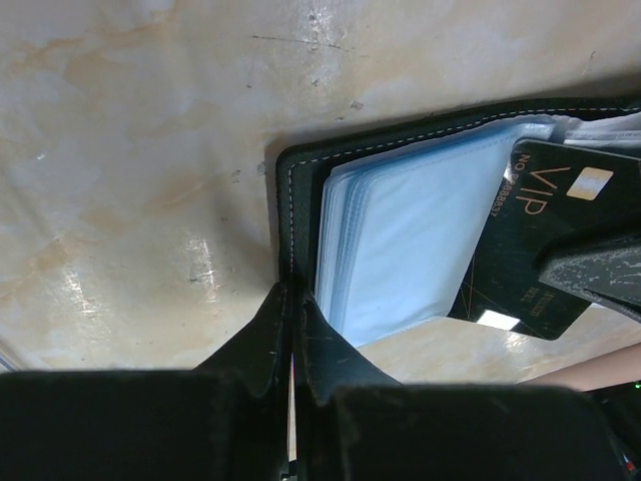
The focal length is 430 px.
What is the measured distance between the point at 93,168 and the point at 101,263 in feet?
0.105

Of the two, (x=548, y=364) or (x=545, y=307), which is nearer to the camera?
(x=545, y=307)

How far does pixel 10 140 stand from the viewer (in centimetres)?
8.3

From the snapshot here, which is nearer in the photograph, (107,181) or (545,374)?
(107,181)

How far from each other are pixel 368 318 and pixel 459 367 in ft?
0.462

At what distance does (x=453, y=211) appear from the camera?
13.8 cm

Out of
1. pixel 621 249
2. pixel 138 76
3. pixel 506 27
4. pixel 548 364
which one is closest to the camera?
pixel 138 76

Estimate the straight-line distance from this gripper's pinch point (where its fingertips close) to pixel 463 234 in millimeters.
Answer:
62

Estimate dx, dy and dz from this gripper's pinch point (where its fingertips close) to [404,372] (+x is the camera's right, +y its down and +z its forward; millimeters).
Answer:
(58, 56, 102)

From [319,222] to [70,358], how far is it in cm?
9.7

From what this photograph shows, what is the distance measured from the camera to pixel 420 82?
0.109m

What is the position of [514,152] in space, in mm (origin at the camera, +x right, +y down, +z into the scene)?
(57, -26, 131)

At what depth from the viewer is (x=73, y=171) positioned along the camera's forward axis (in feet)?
0.304

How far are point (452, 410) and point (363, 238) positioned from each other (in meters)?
0.097

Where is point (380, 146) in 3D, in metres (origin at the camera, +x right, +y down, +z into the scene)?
(0.015, -0.024, 0.113)

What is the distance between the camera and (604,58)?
4.89 inches

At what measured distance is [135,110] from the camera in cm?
8.8

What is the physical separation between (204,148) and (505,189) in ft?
0.312

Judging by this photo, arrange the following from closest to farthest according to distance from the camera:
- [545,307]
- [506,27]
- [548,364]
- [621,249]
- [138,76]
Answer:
1. [138,76]
2. [506,27]
3. [621,249]
4. [545,307]
5. [548,364]

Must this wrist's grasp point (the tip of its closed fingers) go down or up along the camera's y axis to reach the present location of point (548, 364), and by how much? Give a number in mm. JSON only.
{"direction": "down", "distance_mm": 75}

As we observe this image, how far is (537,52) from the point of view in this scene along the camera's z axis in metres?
0.115

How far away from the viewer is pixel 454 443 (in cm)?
3.1

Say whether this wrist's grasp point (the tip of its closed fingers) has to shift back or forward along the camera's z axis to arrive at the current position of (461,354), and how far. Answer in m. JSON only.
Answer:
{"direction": "forward", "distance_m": 0.112}

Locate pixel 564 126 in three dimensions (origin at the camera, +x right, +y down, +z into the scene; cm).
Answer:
(7.0, -3.3, 12.9)

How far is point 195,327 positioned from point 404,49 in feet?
0.362

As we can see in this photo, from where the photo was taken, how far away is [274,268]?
14.2cm

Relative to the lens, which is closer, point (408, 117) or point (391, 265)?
point (408, 117)
